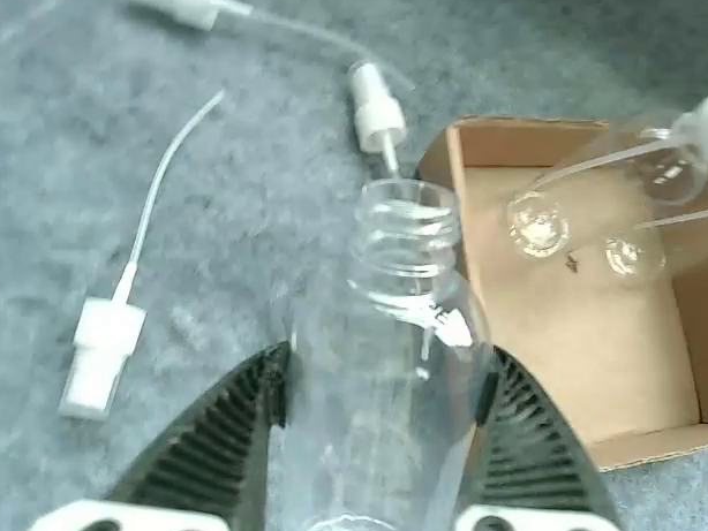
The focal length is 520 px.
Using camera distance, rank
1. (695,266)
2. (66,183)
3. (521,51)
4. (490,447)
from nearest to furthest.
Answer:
1. (490,447)
2. (66,183)
3. (695,266)
4. (521,51)

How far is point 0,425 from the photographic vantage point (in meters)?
0.20

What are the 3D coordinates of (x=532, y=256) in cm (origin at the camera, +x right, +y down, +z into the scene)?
(9.4, -0.5, 27.4)

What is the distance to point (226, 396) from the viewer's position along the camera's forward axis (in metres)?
0.10

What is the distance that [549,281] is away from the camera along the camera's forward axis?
273mm

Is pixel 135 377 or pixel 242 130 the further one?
pixel 242 130

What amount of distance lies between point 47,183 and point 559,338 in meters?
0.25

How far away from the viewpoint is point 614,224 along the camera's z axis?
11.49 inches

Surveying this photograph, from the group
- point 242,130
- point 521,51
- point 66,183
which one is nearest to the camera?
point 66,183

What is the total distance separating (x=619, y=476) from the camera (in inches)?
10.17

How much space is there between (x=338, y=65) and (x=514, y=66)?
0.11m

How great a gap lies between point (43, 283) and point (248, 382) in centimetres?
14.7

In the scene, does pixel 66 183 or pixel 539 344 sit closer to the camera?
pixel 66 183

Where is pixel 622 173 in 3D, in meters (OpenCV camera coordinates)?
(0.107, -0.037, 0.206)

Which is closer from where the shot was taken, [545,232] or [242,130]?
[242,130]

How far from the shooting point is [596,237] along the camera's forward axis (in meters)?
0.29

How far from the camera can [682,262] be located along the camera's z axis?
27.9cm

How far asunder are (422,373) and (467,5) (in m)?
0.27

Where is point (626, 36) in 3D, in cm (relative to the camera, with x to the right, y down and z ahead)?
(17.5, -14.7, 33.0)

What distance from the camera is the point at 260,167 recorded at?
9.75 inches

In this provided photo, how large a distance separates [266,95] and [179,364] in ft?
0.44

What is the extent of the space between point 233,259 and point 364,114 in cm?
9.4

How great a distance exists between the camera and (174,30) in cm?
25.3
